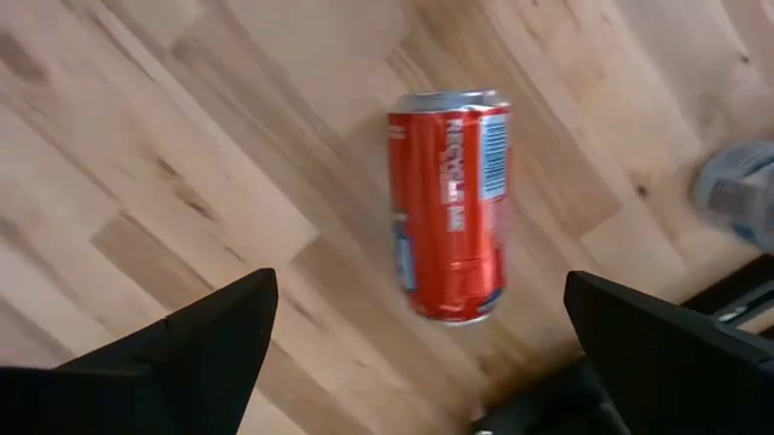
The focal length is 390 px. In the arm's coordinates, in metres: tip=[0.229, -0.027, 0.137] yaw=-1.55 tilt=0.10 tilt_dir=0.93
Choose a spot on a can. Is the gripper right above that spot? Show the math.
Can: at (450, 150)
Going straight down, the gripper lands at: (430, 202)
Offset right in the image ≈ 0.008 m
Offset up in the image ≈ 0.026 m
Image right, in the arm's axes = (cos(yaw), sin(yaw)) = (cos(-1.55), sin(-1.55)) = (0.021, -1.000)
Image up, in the arm's axes = (-sin(yaw), cos(yaw)) = (1.000, 0.021)
Move = offset right × image right + offset up × image up = 0.008 × (0.021, -1.000) + 0.026 × (1.000, 0.021) = (0.026, -0.007) m
Goal = tip + move = (0.229, -0.027) + (0.026, -0.007) = (0.255, -0.034) m
Length of the move = √(0.026² + (-0.007)²) = 0.027 m
Lined up (within 0.02 m)? 0.027 ≥ 0.02, so no
